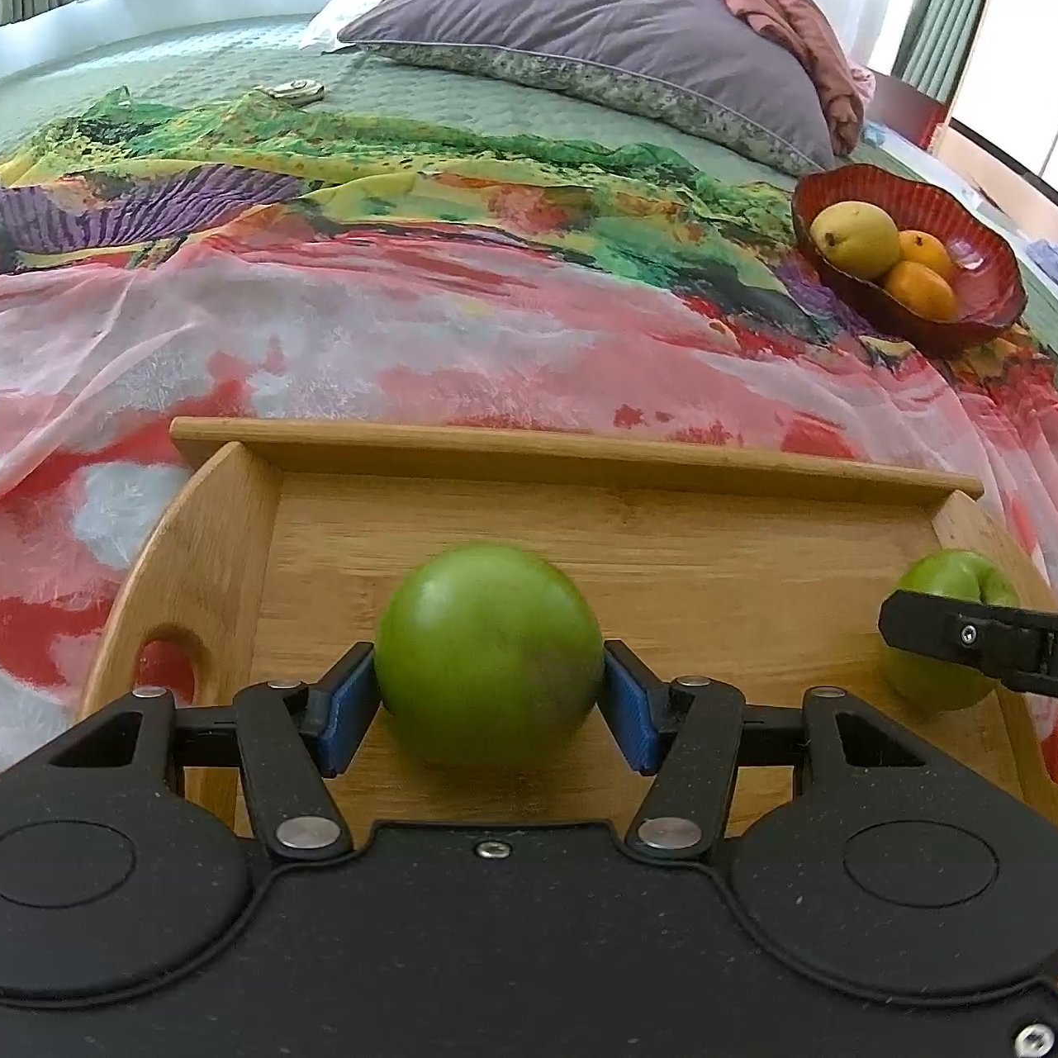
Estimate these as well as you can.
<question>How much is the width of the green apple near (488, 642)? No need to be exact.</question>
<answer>approx. 5 cm</answer>
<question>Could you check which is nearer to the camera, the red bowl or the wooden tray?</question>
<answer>the wooden tray</answer>
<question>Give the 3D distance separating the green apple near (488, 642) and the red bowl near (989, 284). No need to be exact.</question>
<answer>approx. 52 cm</answer>
